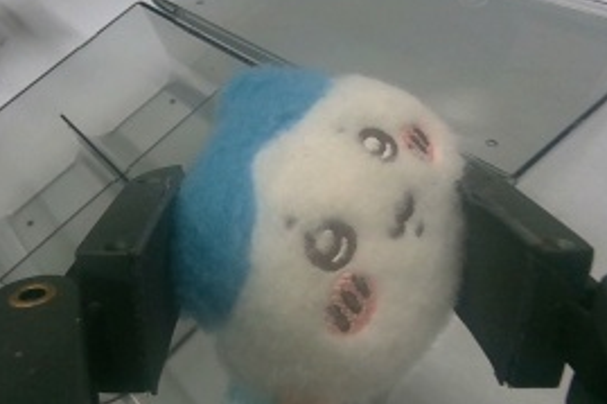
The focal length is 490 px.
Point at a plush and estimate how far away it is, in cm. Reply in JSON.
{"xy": [314, 260], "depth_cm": 7.5}
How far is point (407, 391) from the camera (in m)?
0.14
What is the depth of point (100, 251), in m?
0.07
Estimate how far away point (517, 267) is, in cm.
7.4
